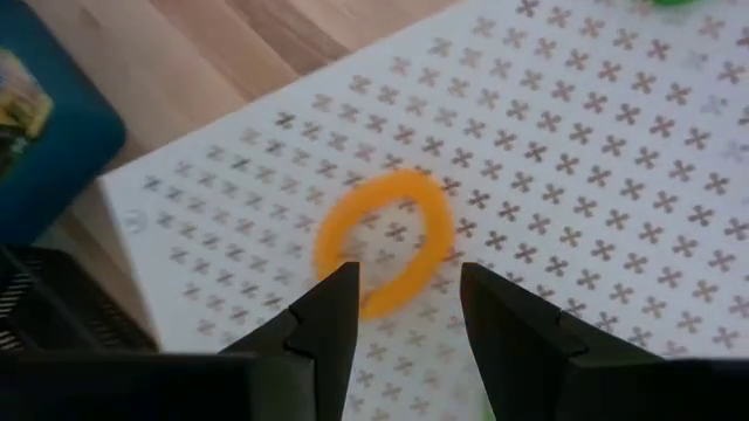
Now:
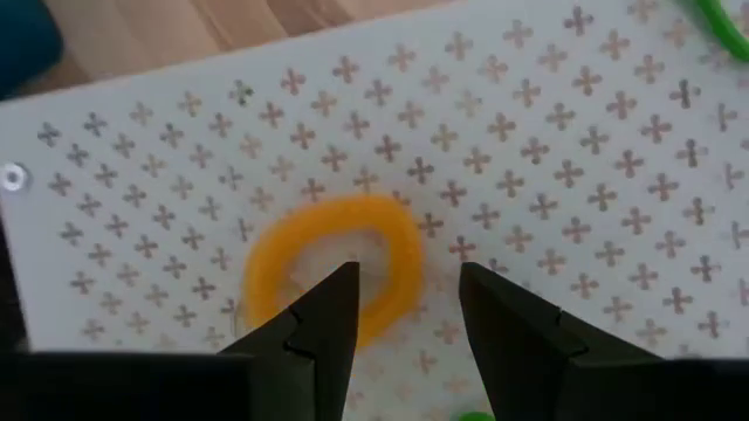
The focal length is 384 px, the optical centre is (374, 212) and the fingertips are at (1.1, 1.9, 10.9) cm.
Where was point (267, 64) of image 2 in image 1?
[300, 95]
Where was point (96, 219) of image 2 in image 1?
[194, 239]
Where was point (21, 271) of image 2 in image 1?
[147, 292]
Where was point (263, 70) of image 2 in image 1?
[298, 100]
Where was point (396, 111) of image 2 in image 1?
[405, 106]
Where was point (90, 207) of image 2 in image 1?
[189, 231]
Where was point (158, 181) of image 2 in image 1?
[235, 200]
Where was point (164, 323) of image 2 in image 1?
[257, 310]
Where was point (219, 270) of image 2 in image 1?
[293, 259]
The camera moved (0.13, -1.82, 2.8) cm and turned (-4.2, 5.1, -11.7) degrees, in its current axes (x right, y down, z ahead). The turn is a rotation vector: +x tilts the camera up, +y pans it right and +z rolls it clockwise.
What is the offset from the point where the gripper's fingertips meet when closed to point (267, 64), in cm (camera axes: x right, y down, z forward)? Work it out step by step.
Match in image 1: (300, 95)
Lens distortion: small
Corrected for the turn = (300, 95) rotated by (4.2, -5.1, 11.7) degrees = (291, 44)
Parallax in x = 291 - 267 = 24 px
Pixels from centre = 291 - 374 = -83 px
Depth = (focal length * move right - pixels from centre * move ahead) / parallax = (384 * 0.13 - (-83) * 2.8) / 24 = (49.92 - (-232.4)) / 24 = 282.32 / 24 = 11.8 cm
Right of the camera = (x - centre x) * depth / focal length = (267 - 374) * 11.8 / 384 = -3.3 cm
Down from the camera = (y - centre y) * depth / focal length = (64 - 212) * 11.8 / 384 = -4.5 cm
From the fingertips = (right, down, depth) - fingertips = (-3.3, -4.5, 11.8) - (1.1, 1.9, 10.9) = (-4.4, -6.4, 0.9) cm
If I closed now, would that point be between the fingertips? no
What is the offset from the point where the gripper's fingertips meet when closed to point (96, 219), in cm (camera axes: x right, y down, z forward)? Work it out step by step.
Match in image 1: (194, 239)
Lens distortion: small
Corrected for the turn = (194, 239) rotated by (4.2, -5.1, 11.7) degrees = (151, 169)
Parallax in x = 151 - 96 = 55 px
Pixels from centre = 151 - 374 = -223 px
Depth = (focal length * move right - pixels from centre * move ahead) / parallax = (384 * 0.13 - (-223) * 2.8) / 55 = (49.92 - (-624.4)) / 55 = 674.32 / 55 = 12.3 cm
Right of the camera = (x - centre x) * depth / focal length = (96 - 374) * 12.3 / 384 = -8.9 cm
Down from the camera = (y - centre y) * depth / focal length = (219 - 212) * 12.3 / 384 = 0.2 cm
From the fingertips = (right, down, depth) - fingertips = (-8.9, 0.2, 12.3) - (1.1, 1.9, 10.9) = (-10.0, -1.7, 1.4) cm
If I closed now, would that point be between the fingertips? no
